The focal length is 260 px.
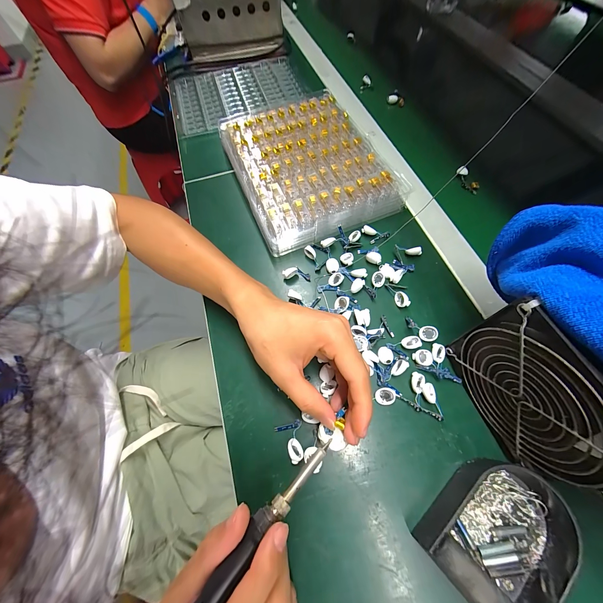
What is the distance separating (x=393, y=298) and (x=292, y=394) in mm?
166

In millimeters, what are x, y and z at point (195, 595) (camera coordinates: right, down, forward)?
(-65, 179, 157)

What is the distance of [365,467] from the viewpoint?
0.23 meters

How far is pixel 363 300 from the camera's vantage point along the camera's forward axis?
0.988 ft

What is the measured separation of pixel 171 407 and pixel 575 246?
1.586 ft

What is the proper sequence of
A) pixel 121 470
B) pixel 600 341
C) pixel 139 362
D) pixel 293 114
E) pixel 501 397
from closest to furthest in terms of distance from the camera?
pixel 600 341, pixel 501 397, pixel 121 470, pixel 293 114, pixel 139 362

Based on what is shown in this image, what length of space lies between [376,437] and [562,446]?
0.418 feet

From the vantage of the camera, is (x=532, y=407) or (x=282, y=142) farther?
(x=282, y=142)

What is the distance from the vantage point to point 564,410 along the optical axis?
0.539 feet

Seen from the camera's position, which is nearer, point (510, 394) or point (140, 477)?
point (510, 394)

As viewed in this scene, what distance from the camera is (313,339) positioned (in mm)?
199

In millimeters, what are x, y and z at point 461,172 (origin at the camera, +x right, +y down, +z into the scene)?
(236, -190, 379)

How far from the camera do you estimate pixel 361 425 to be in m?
0.19

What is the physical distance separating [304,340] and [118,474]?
1.149ft

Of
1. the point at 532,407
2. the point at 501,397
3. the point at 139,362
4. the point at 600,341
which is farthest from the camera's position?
the point at 139,362

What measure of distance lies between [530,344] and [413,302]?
0.13 metres

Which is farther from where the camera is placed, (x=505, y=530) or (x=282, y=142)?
(x=282, y=142)

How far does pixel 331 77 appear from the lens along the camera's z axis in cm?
52.1

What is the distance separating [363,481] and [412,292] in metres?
0.20

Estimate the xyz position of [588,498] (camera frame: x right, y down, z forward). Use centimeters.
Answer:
(23.7, 16.3, 21.3)

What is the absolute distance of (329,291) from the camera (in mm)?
307

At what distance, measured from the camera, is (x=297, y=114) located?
1.329 feet

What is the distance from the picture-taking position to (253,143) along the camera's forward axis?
378 mm
